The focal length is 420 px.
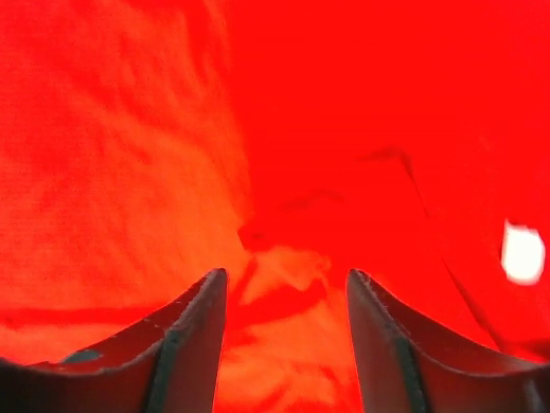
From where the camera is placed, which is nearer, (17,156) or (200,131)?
(200,131)

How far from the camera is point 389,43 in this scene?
0.225 metres

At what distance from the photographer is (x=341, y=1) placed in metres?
0.224

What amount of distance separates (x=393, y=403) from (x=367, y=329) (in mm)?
28

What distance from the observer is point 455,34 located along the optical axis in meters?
0.217

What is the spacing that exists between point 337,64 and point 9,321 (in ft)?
1.049

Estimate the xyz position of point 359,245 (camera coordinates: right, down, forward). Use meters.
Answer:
(0.054, 0.025, 0.261)

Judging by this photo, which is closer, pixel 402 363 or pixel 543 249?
pixel 402 363

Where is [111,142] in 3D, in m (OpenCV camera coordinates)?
(-0.105, -0.041, 0.272)

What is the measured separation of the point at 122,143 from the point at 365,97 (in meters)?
0.155

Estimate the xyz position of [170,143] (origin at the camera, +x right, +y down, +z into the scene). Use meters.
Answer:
(-0.066, -0.039, 0.266)

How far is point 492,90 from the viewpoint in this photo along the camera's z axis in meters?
0.222

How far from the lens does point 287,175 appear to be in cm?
25.8

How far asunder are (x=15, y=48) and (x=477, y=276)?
31.7 cm

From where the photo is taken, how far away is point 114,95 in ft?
0.855

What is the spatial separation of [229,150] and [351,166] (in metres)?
0.076

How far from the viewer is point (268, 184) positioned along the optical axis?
10.33 inches

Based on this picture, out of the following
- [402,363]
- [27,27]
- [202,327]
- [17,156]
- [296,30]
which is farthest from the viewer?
[17,156]

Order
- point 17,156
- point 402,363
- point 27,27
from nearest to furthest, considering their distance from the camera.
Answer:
point 402,363, point 27,27, point 17,156

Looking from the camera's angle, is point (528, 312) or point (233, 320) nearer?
point (528, 312)

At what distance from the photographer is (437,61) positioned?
22.3 centimetres

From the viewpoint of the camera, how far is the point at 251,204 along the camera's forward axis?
26.9 centimetres
